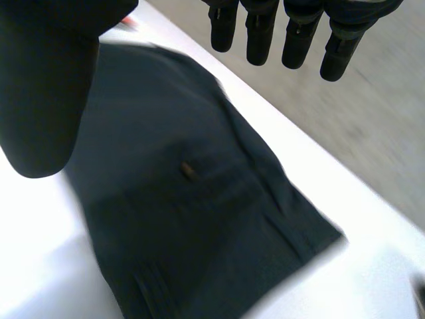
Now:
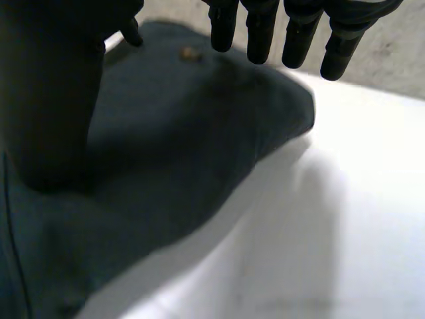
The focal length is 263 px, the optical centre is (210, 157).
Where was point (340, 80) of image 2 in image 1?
[314, 139]
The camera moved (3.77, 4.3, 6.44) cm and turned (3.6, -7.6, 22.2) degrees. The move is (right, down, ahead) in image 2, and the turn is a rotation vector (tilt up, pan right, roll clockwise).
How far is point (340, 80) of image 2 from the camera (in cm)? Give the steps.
Same point in image 1: (314, 139)
Lens distortion: small
Corrected for the turn = (314, 139) rotated by (-3.6, 7.6, -22.2) degrees = (342, 108)
Disparity in y = 108 - 80 = 28 px
Pixels from centre = 108 - 157 = -49 px
Depth = (focal length * move down - pixels from centre * move ahead) / disparity = (263 * 4.3 - (-49) * 6.44) / 28 = (1130.9 - (-315.56)) / 28 = 1446.46 / 28 = 51.7 cm
